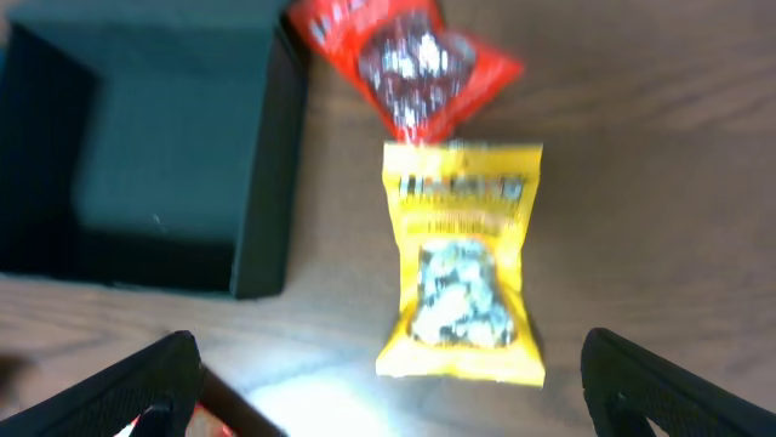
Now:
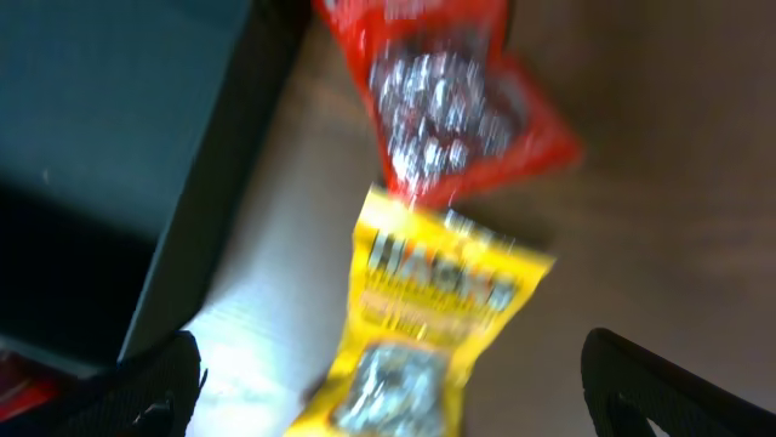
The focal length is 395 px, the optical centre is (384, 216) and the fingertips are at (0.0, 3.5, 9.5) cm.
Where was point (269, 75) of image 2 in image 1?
[293, 93]
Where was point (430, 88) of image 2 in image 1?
[401, 59]
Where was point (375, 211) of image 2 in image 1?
[393, 156]
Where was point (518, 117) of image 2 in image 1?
[469, 58]
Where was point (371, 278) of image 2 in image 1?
[405, 203]
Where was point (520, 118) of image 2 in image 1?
[471, 58]
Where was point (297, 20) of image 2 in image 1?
[302, 59]
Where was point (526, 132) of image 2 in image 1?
[478, 66]
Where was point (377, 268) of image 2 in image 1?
[407, 195]
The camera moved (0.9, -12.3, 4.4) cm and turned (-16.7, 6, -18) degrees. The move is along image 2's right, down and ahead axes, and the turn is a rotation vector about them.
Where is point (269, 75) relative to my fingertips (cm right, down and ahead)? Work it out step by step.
Same point in image 1: (293, 93)
Lens distortion: small
With the camera's turn undone = (293, 93) rotated by (16.7, -6, 18) degrees = (301, -90)
Shift in y = -90 − 75 = -165 px
Pixels from centre = -90 − 216 = -306 px
Depth = (focal length × move down − pixels from centre × move ahead) ÷ shift = (395 × (-12.3) − (-306) × 4.4) ÷ (-165) = (-4858.5 − (-1346.4)) ÷ (-165) = -3512.1 ÷ (-165) = 21.3 cm
Right of the camera = (x − centre x) × depth ÷ focal length = (269 − 384) × 21.3 ÷ 395 = -6.2 cm
Down from the camera = (y − centre y) × depth ÷ focal length = (75 − 216) × 21.3 ÷ 395 = -7.6 cm
Offset = (right, down, depth) − fingertips = (-6.2, -7.6, 21.3) − (0.0, 3.5, 9.5) = (-6.2, -11.1, 11.8) cm
Would closing now pinch that exact spot? no
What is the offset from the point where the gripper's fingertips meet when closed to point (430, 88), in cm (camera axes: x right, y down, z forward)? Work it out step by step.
Same point in image 1: (401, 59)
Lens distortion: small
With the camera's turn undone = (401, 59) rotated by (16.7, -6, 18) degrees = (435, -84)
Shift in y = -84 − 88 = -172 px
Pixels from centre = -84 − 216 = -300 px
Depth = (focal length × move down − pixels from centre × move ahead) ÷ shift = (395 × (-12.3) − (-300) × 4.4) ÷ (-172) = (-4858.5 − (-1320)) ÷ (-172) = -3538.5 ÷ (-172) = 20.6 cm
Right of the camera = (x − centre x) × depth ÷ focal length = (430 − 384) × 20.6 ÷ 395 = 2.4 cm
Down from the camera = (y − centre y) × depth ÷ focal length = (88 − 216) × 20.6 ÷ 395 = -6.7 cm
Offset = (right, down, depth) − fingertips = (2.4, -6.7, 20.6) − (0.0, 3.5, 9.5) = (2.4, -10.2, 11.1) cm
Would closing now pinch that exact spot? no
